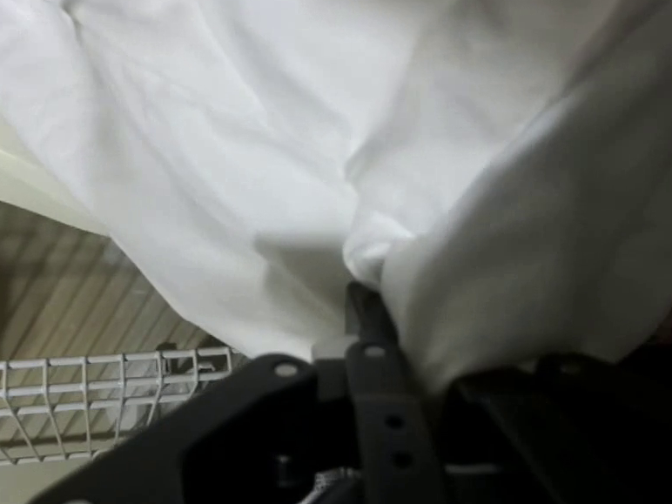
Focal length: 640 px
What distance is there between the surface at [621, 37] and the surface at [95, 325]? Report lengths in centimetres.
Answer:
Around 71.7 centimetres
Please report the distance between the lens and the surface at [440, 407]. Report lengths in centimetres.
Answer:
Around 12.7 centimetres
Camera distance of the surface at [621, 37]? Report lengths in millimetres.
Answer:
Around 125 millimetres
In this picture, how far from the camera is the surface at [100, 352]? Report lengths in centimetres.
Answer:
Around 73.4 centimetres
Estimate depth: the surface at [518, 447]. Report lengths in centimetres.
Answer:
Around 9.5 centimetres
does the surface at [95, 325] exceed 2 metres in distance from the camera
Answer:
No
